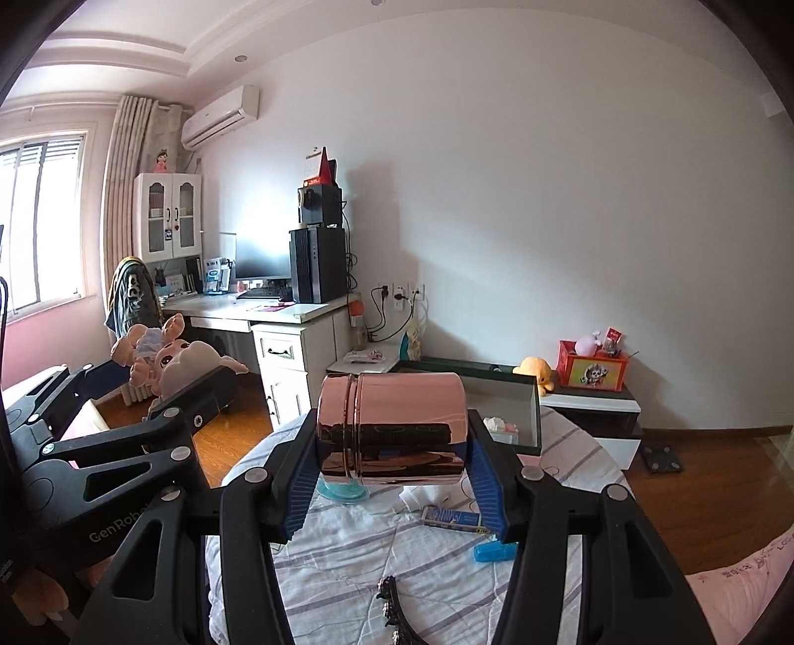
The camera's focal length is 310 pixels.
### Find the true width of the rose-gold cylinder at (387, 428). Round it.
Approximately 5 centimetres.

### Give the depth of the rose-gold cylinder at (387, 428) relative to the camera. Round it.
Approximately 9 centimetres.

